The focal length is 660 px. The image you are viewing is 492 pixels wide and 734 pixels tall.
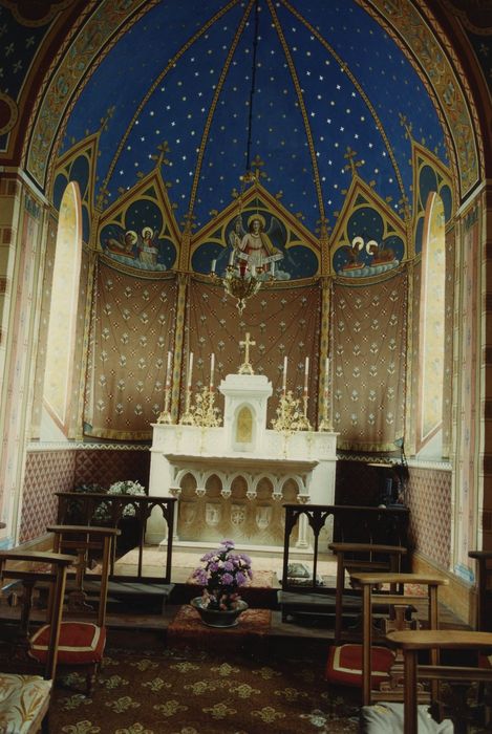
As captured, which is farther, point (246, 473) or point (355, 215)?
point (355, 215)

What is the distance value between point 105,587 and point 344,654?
198 centimetres

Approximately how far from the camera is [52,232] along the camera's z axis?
9.12 meters

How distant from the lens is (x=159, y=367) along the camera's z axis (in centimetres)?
1185

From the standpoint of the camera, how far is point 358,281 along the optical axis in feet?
38.5

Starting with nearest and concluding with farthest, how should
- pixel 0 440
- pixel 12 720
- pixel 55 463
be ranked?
pixel 12 720 → pixel 0 440 → pixel 55 463

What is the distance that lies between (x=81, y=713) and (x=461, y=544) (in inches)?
175

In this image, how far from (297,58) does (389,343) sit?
190 inches

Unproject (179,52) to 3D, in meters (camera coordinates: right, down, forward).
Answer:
(-1.04, -4.93, 10.41)

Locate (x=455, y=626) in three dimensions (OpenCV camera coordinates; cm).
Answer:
(209, 258, 661)

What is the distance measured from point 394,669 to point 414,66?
698 cm

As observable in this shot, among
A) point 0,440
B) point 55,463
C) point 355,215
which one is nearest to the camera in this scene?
point 0,440

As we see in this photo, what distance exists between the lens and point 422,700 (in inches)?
157

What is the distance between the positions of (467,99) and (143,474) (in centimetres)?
766

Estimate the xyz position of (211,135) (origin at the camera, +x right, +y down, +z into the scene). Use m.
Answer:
(-0.61, -4.08, 11.71)

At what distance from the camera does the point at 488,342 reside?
23.0 feet

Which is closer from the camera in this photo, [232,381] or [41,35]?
[41,35]

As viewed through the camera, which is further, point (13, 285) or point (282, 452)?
point (282, 452)

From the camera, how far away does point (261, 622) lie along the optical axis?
662 centimetres

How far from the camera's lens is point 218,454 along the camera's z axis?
33.8 feet

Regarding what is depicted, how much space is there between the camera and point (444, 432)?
8.24m

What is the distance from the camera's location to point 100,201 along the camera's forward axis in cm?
1143

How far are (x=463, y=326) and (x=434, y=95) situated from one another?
2.87 meters
